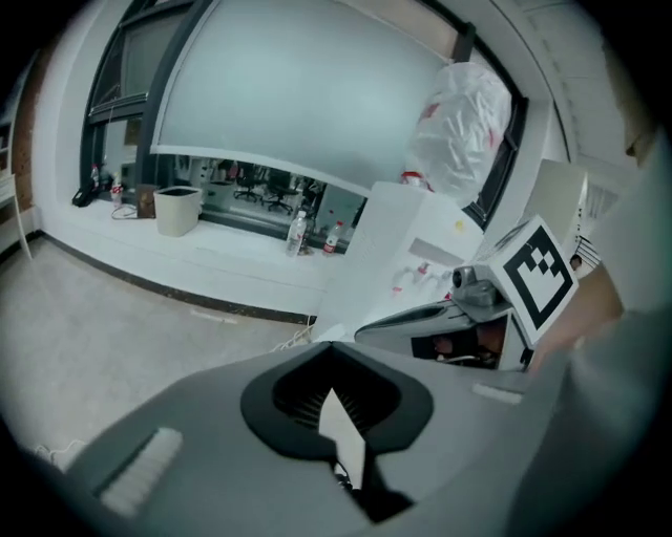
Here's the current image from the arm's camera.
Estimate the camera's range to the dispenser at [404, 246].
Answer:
34.8 cm.
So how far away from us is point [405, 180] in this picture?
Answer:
38.8 cm.
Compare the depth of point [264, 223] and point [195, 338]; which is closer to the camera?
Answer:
Point [195, 338].
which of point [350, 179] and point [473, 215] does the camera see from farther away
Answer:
Point [473, 215].
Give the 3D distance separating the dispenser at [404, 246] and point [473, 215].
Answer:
125.0 cm.
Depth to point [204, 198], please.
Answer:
83.2 cm.
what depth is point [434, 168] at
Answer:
33.4 cm.
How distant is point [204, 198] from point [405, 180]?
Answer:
114.2 cm.
